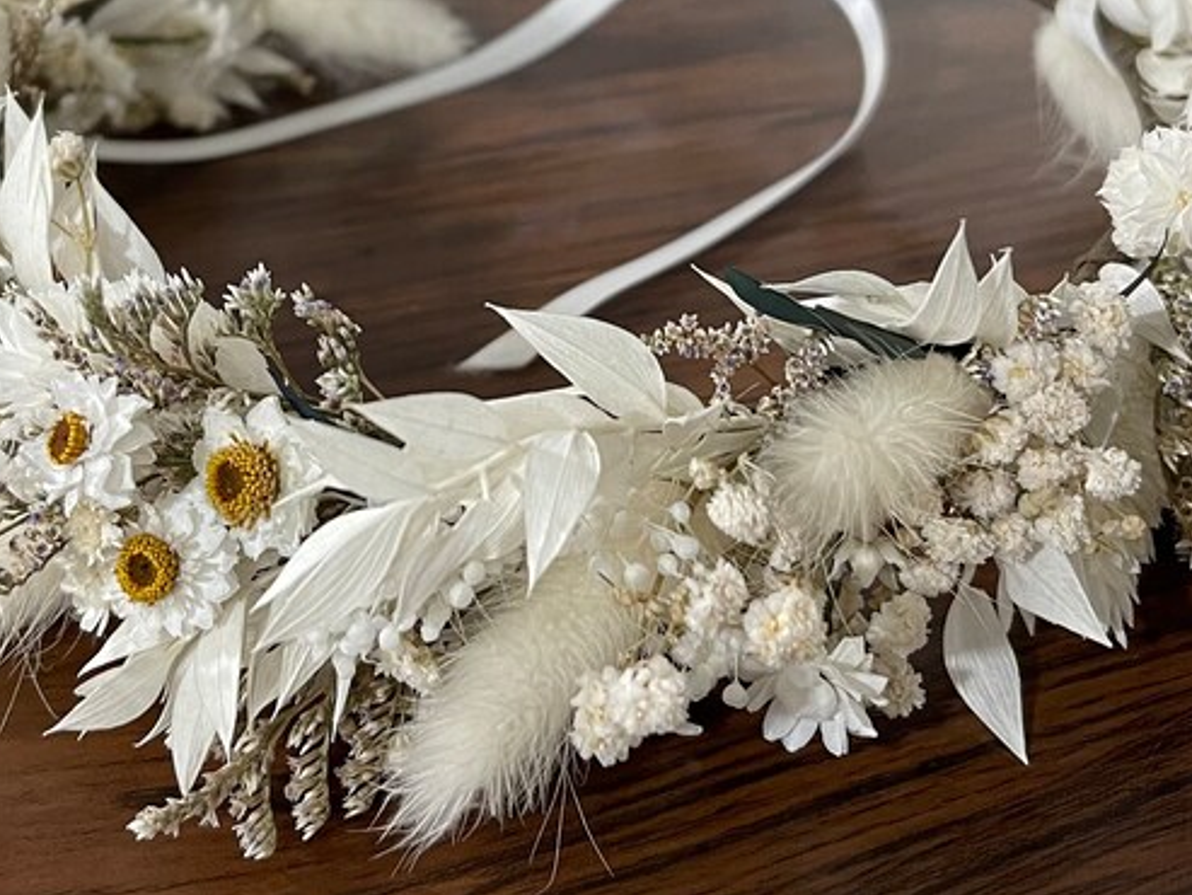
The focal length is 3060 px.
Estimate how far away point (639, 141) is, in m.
0.505
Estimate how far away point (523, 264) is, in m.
0.471
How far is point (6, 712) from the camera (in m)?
0.385
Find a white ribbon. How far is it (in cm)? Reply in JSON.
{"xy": [583, 3], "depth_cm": 54.3}
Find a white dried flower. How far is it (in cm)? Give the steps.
Pixel: (871, 446)
Opposite edges: (777, 506), (975, 380)
Apparent span = sqrt((975 - 777)^2 + (506 - 380)^2) = 235 px
Real span: about 2.7 cm
Distance from the camera = focal length * real span / apparent span = 3060 * 2.7 / 235 = 35.2 cm
